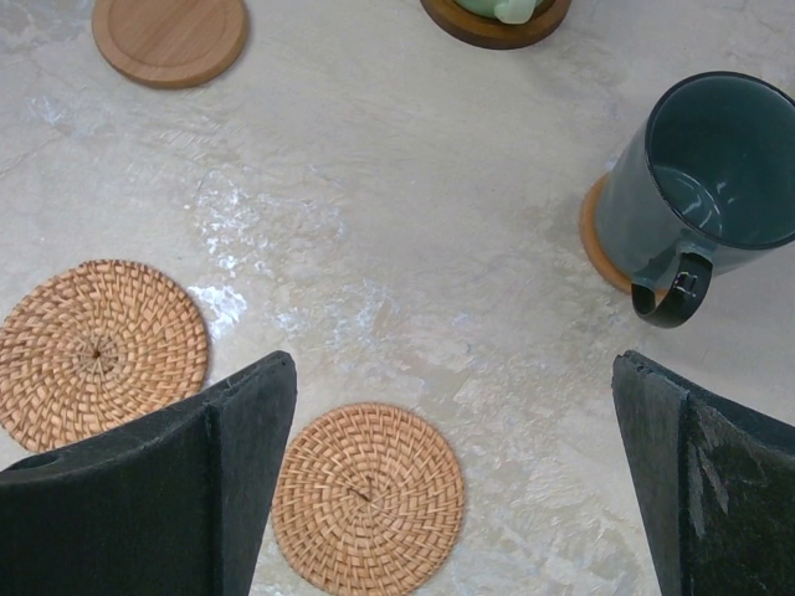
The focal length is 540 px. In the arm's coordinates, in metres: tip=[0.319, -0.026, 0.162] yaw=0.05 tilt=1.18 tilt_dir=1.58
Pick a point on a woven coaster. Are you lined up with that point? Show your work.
Woven coaster: pixel (99, 344)
Spot straight below the gripper: (432, 413)
Gap right in the picture ~ -0.176 m
Gap up in the picture ~ 0.034 m
Picture right, in the arm's axes = (cos(yaw), sin(yaw)) = (cos(0.05), sin(0.05)) = (0.999, 0.050)
Picture up, in the arm's axes = (-sin(yaw), cos(yaw)) = (-0.050, 0.999)
Move = gap right * picture right + gap up * picture up = -0.176 * (0.999, 0.050) + 0.034 * (-0.050, 0.999) = (-0.178, 0.025) m
New position = tip + move = (0.319, -0.026) + (-0.178, 0.025) = (0.141, -0.001) m
Distance to move = sqrt((-0.178)**2 + 0.025**2) = 0.180 m
Lined up (within 0.02 m)? 0.180 >= 0.02, so no
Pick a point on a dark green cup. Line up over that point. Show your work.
Dark green cup: pixel (718, 183)
Spot straight below the gripper: (432, 413)
Gap right in the picture ~ 0.166 m
Gap up in the picture ~ 0.132 m
Picture right, in the arm's axes = (cos(yaw), sin(yaw)) = (cos(0.05), sin(0.05)) = (0.999, 0.050)
Picture up, in the arm's axes = (-sin(yaw), cos(yaw)) = (-0.050, 0.999)
Move = gap right * picture right + gap up * picture up = 0.166 * (0.999, 0.050) + 0.132 * (-0.050, 0.999) = (0.159, 0.140) m
New position = tip + move = (0.319, -0.026) + (0.159, 0.140) = (0.478, 0.114) m
Distance to move = sqrt(0.159**2 + 0.140**2) = 0.212 m
Lined up before moving (within 0.02 m)? 0.212 >= 0.02, so no
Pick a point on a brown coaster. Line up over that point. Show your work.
Brown coaster: pixel (169, 42)
Spot straight below the gripper: (432, 413)
Gap right in the picture ~ -0.164 m
Gap up in the picture ~ 0.220 m
Picture right, in the arm's axes = (cos(yaw), sin(yaw)) = (cos(0.05), sin(0.05)) = (0.999, 0.050)
Picture up, in the arm's axes = (-sin(yaw), cos(yaw)) = (-0.050, 0.999)
Move = gap right * picture right + gap up * picture up = -0.164 * (0.999, 0.050) + 0.220 * (-0.050, 0.999) = (-0.175, 0.212) m
New position = tip + move = (0.319, -0.026) + (-0.175, 0.212) = (0.144, 0.186) m
Distance to move = sqrt((-0.175)**2 + 0.212**2) = 0.275 m
Lined up before moving (within 0.02 m)? 0.275 >= 0.02, so no
